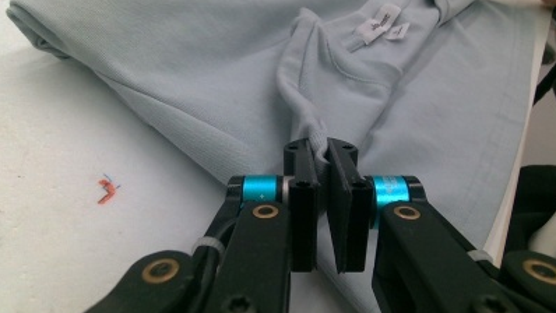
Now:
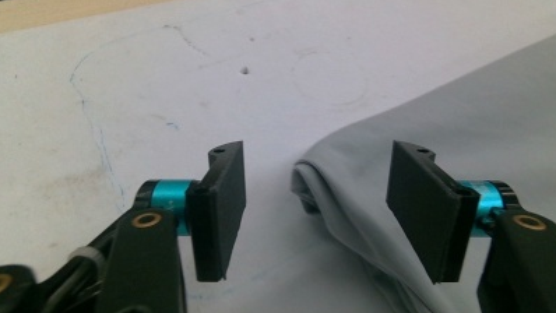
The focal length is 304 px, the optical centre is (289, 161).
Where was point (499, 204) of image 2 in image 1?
on the gripper
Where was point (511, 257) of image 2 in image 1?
on the gripper
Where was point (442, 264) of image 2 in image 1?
on the gripper
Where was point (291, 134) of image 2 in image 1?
out of view
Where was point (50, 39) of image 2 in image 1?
out of view
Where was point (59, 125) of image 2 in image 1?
out of view
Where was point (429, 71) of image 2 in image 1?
out of view
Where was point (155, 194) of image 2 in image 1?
on the gripper
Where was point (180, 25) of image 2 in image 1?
out of view
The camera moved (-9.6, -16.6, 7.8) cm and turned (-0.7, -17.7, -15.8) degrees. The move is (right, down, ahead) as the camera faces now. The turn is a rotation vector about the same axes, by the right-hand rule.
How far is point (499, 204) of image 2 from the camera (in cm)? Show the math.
Match in image 1: it moves with the camera, so can't triangulate
Depth by eye ≈ 7.7 cm
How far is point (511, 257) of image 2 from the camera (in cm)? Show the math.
Match in image 1: it moves with the camera, so can't triangulate
Depth by eye ≈ 6.2 cm
